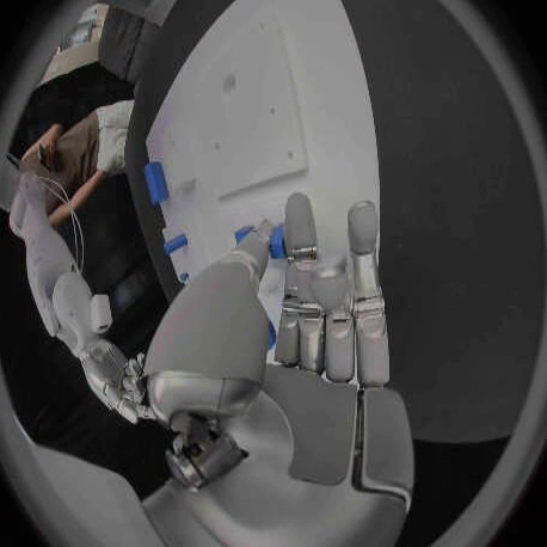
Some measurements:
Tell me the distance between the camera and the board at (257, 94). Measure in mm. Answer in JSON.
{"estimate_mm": 100}
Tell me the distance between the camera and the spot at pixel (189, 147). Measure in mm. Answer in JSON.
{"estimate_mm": 166}
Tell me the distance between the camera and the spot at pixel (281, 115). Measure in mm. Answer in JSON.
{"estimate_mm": 98}
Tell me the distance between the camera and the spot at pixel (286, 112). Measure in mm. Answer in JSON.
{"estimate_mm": 96}
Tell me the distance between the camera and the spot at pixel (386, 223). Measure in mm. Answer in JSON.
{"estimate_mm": 101}
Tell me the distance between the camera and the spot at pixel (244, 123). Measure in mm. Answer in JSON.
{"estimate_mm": 115}
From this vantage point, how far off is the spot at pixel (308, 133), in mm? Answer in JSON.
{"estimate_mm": 100}
